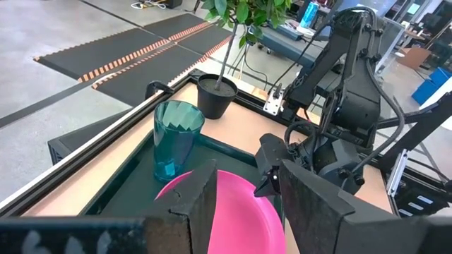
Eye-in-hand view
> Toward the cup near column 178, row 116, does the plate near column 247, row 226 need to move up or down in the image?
Up
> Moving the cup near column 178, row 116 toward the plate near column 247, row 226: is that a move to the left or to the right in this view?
Right
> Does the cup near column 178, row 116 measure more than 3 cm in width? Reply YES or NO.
YES
